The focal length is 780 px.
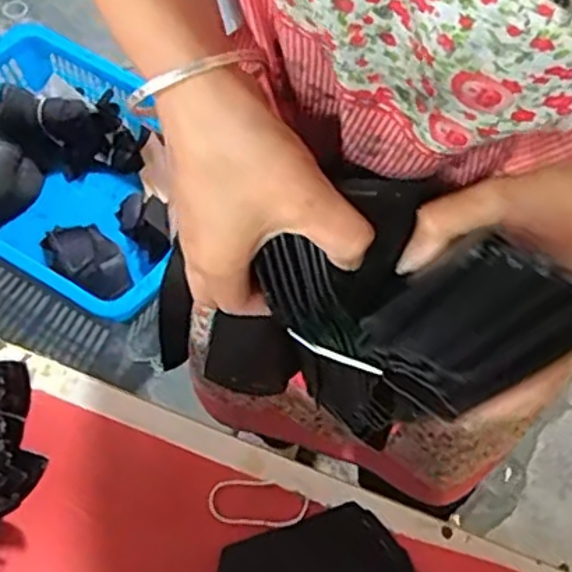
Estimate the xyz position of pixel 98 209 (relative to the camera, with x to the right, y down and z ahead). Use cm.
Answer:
(-35.0, -14.2, 144.1)

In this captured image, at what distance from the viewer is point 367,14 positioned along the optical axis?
0.238 meters

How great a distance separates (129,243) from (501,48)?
125.0 centimetres

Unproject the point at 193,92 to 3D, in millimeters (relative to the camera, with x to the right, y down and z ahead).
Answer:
(-36, -74, 297)

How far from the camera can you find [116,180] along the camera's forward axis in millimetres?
1463

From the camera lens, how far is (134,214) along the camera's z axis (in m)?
1.416

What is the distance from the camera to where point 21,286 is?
1408mm

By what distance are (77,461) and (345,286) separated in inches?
10.62

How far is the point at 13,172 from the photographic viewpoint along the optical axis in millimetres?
1449

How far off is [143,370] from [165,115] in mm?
1078

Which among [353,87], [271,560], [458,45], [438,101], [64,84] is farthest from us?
[64,84]

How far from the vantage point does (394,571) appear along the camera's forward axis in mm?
503

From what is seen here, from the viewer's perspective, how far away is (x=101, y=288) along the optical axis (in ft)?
4.480

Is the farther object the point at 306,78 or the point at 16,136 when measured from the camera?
the point at 16,136

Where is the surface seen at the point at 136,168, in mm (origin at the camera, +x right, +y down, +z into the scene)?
(-287, -225, 1478)

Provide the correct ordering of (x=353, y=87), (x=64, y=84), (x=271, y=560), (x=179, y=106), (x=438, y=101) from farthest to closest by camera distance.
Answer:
(x=64, y=84), (x=271, y=560), (x=179, y=106), (x=353, y=87), (x=438, y=101)

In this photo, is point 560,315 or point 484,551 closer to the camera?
point 560,315

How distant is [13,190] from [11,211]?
0.040 meters

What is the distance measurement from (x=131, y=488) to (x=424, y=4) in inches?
16.03

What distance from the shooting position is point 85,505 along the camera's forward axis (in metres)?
0.518

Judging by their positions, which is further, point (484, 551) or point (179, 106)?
point (484, 551)

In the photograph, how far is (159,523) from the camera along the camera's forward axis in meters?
0.515

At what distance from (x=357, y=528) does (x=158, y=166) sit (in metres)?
1.043
